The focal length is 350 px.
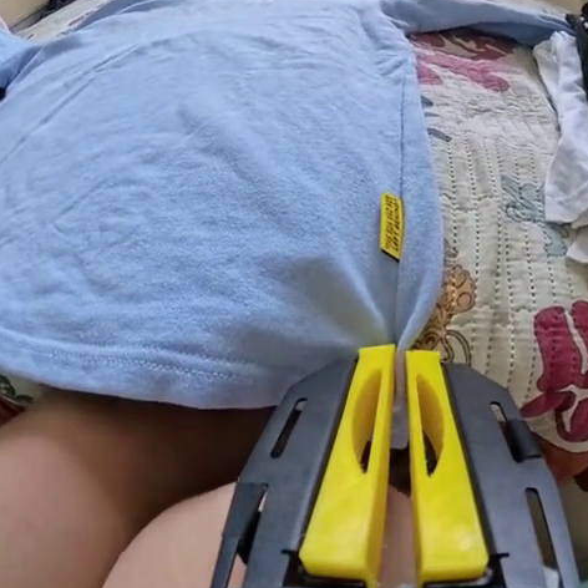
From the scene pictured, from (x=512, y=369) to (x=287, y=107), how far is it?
0.870 feet

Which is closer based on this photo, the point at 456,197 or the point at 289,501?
the point at 289,501

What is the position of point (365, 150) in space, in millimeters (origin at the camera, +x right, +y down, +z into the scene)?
(49, -109, 254)

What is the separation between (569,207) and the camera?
0.221m

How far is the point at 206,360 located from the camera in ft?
0.554

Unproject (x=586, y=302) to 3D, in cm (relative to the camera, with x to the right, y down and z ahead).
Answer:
(20.8, -0.3, 19.6)

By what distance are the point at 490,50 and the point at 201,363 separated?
553 millimetres

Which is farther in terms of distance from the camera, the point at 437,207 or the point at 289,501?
the point at 437,207

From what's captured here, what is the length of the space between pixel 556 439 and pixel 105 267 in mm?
362

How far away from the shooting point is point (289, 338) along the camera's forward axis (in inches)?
7.07

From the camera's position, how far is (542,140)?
282 mm

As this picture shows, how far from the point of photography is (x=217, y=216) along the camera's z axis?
0.701 feet

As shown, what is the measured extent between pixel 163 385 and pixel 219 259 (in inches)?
2.83

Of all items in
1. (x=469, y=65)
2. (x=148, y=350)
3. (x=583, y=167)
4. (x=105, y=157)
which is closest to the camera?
(x=148, y=350)

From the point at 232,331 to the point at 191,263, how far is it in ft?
0.160

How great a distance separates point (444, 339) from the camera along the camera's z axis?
0.673 ft

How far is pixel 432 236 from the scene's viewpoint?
214mm

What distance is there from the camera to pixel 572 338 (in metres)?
0.190

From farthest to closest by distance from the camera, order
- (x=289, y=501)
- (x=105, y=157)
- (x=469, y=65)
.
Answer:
(x=469, y=65) → (x=105, y=157) → (x=289, y=501)

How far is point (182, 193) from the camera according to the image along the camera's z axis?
0.746 ft

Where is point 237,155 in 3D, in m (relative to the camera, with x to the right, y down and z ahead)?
(-0.042, -0.096, 0.242)

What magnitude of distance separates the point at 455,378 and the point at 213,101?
30.0 cm
